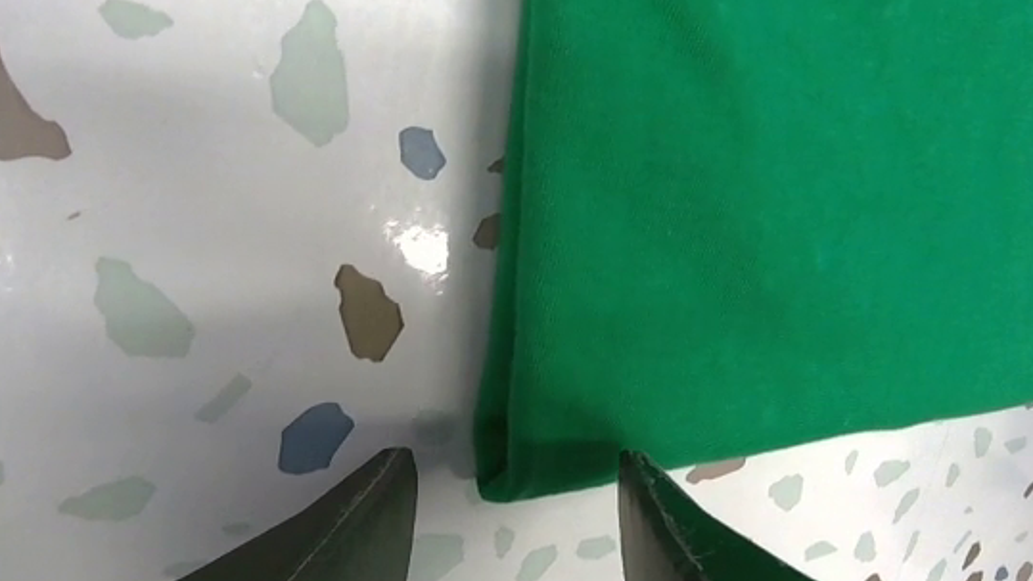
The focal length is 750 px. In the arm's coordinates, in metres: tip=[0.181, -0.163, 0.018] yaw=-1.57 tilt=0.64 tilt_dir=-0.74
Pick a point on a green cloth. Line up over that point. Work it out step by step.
Green cloth: pixel (830, 162)
Where the gripper would land: (509, 459)
Offset right in the picture ≈ 0.082 m
Offset up in the picture ≈ 0.053 m
Picture right, in the arm's axes = (cos(yaw), sin(yaw)) = (cos(-1.57), sin(-1.57)) = (0.001, -1.000)
Picture up, in the arm's axes = (-sin(yaw), cos(yaw)) = (1.000, 0.001)
Move = offset right × picture right + offset up × picture up = 0.082 × (0.001, -1.000) + 0.053 × (1.000, 0.001) = (0.053, -0.082) m
Target = tip + move = (0.181, -0.163) + (0.053, -0.082) = (0.234, -0.245) m
Length of the move = √(0.053² + (-0.082)²) = 0.098 m
Lined up to begin with (within 0.02 m)? 0.098 ≥ 0.02, so no
